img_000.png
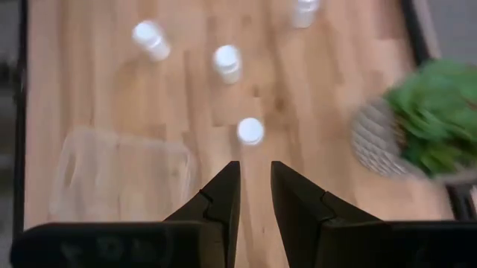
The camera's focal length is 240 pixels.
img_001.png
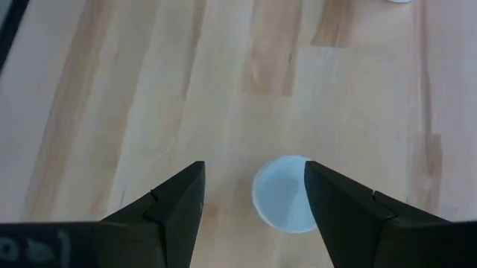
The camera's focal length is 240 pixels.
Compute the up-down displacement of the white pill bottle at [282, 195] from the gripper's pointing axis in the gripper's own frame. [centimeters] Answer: Down: 1 cm
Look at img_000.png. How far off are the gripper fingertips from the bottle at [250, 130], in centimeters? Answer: 29 cm
